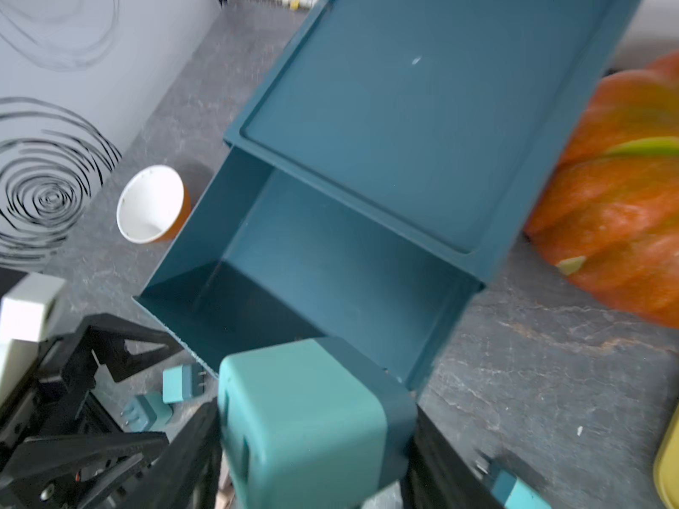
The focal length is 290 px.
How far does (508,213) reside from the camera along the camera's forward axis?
0.15 meters

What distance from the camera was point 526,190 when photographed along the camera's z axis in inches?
6.01

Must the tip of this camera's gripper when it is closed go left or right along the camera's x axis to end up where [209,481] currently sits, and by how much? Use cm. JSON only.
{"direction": "left", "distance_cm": 1.9}

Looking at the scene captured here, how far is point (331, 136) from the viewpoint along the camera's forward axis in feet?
0.60

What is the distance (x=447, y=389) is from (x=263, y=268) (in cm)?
24.5

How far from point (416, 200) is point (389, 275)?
7.1 centimetres

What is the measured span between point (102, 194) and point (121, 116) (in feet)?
0.54

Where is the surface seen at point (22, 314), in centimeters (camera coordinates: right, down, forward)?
(-18.8, 3.3, 14.8)

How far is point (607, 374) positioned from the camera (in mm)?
320

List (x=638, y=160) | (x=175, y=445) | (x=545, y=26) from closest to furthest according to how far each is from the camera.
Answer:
(x=175, y=445)
(x=545, y=26)
(x=638, y=160)

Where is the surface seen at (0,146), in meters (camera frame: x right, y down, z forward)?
(-0.551, -0.164, 0.398)

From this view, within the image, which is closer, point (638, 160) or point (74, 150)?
point (638, 160)

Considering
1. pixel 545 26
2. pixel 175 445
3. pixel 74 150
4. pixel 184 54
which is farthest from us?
pixel 184 54

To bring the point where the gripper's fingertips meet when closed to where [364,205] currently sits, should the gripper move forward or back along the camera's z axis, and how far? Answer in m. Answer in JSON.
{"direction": "forward", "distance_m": 0.066}

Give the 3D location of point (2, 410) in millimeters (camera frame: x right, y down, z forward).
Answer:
(-213, 92, 156)

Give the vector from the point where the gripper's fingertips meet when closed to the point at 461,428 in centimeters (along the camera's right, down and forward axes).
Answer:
(13.9, 12.4, 22.8)

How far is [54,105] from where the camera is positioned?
0.44 metres

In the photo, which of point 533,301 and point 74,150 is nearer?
point 533,301

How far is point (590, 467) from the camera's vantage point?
302 mm

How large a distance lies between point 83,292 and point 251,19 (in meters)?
0.57

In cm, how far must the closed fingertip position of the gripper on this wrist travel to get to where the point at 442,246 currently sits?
9.8

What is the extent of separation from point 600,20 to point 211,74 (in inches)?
22.32

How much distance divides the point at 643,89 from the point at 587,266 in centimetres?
13.9

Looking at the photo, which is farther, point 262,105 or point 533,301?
point 533,301

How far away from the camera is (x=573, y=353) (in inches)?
12.92

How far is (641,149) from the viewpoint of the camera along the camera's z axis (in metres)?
0.25

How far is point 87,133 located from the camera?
497 mm
